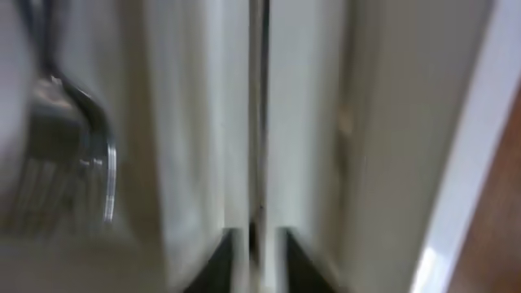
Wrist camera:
Input: Would a leftward swipe starting at the thin utensil at column 260, row 122, as seen by the camera, head toward the fork at column 70, row 163?
Output: Yes
Input: If the gripper is at the image centre, which way, right or left, must it move in the image to reach the fork at column 70, row 163?
Output: Left
